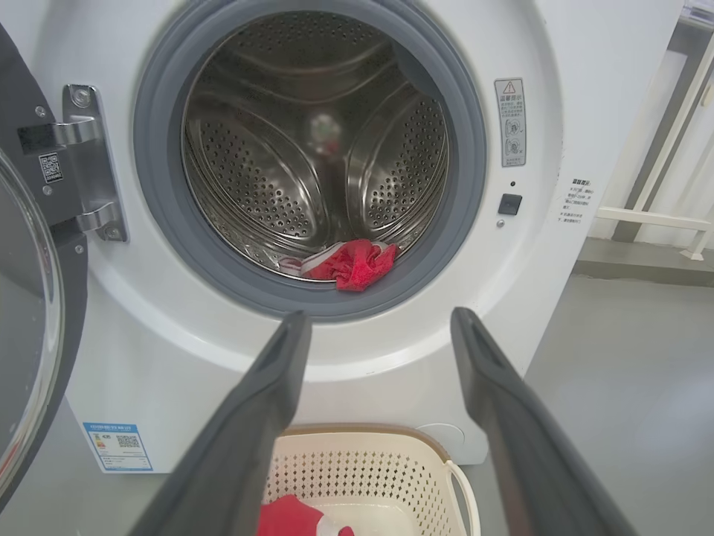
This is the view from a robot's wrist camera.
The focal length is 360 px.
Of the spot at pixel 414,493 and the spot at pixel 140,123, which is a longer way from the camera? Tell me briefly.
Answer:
Looks like the spot at pixel 414,493.
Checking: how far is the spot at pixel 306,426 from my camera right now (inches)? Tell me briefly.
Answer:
The depth is 19.4 inches.
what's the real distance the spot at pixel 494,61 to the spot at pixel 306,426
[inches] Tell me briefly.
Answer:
Around 18.8 inches.
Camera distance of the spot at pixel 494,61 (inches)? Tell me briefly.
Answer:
Close to 12.6 inches.
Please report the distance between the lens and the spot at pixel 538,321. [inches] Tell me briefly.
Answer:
Estimated at 17.2 inches.
